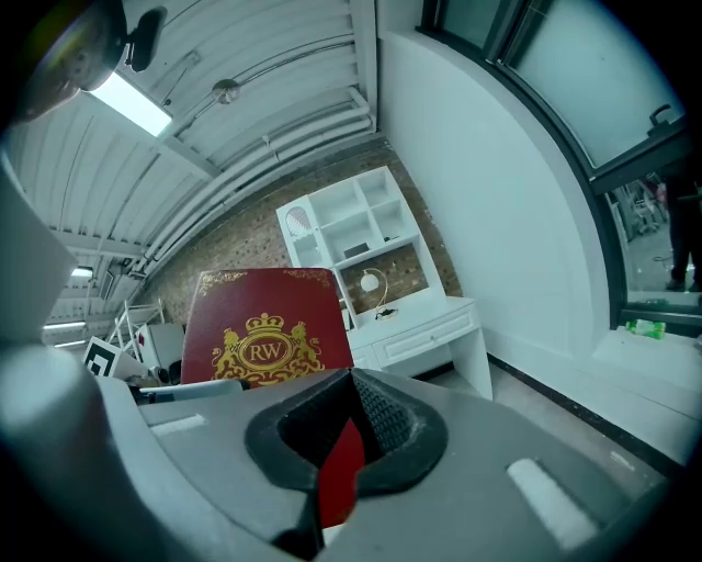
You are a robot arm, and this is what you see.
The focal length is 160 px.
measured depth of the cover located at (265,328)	15cm
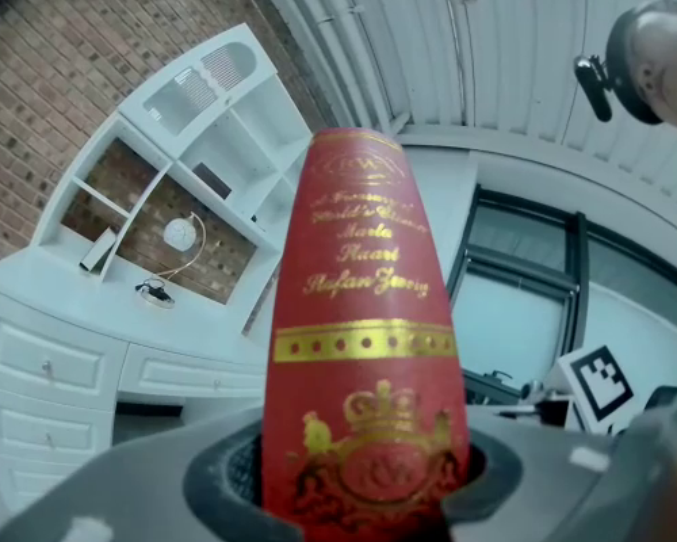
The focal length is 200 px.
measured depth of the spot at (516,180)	126cm
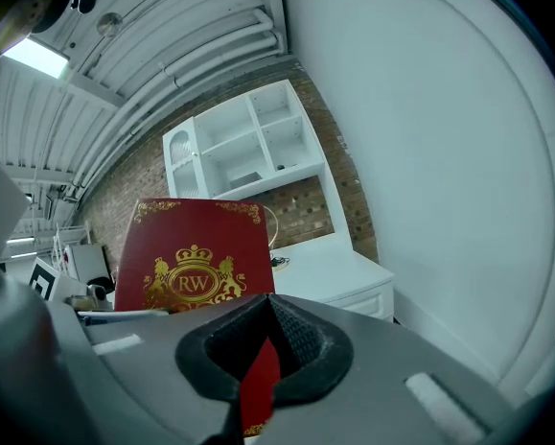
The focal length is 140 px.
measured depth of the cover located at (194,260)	13cm
